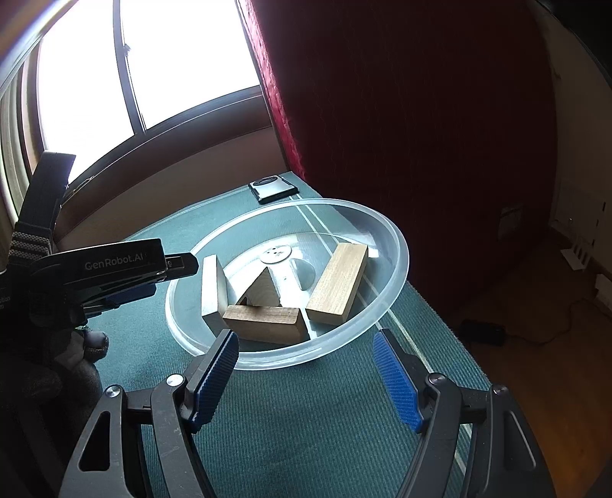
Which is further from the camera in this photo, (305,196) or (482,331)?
(482,331)

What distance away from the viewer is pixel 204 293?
19.0 centimetres

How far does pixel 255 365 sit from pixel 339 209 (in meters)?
0.209

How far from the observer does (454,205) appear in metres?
0.617

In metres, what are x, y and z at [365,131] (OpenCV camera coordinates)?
(0.131, -0.308, 0.453)

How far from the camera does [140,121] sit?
0.557 m

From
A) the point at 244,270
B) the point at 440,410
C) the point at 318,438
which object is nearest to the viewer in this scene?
the point at 440,410

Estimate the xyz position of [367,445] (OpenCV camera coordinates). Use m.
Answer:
(0.034, 0.100, 0.104)

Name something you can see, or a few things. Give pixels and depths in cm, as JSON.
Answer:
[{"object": "dark wooden block", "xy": [264, 320], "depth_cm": 15.9}]

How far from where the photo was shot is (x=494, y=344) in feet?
2.281

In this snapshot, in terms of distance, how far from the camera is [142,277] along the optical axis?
0.354ft

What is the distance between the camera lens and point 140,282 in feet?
0.360

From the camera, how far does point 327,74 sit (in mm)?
368

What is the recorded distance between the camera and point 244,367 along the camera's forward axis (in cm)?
12.5

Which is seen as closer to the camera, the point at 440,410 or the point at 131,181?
the point at 440,410

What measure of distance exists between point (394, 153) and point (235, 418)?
0.585m

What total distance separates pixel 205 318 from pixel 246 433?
9.4cm

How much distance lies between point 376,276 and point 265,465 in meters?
0.176
